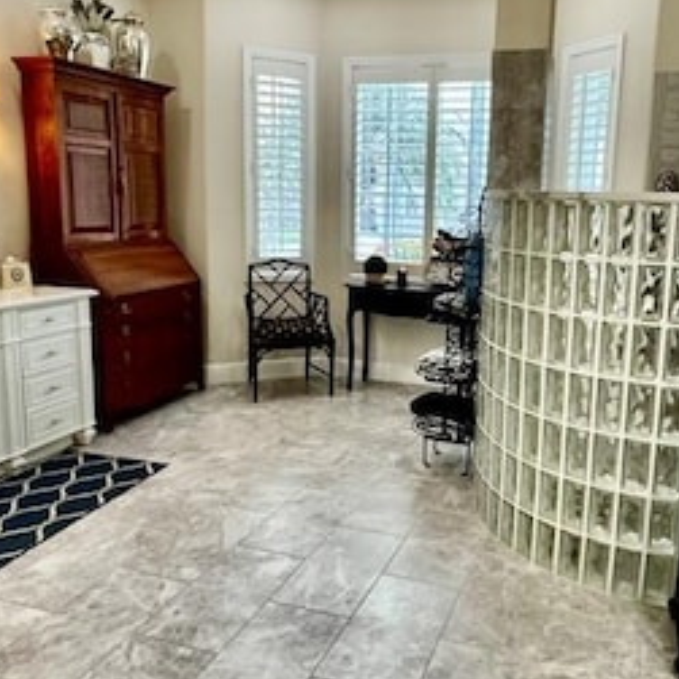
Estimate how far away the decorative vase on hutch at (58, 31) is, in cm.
375.4
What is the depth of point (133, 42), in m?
4.164
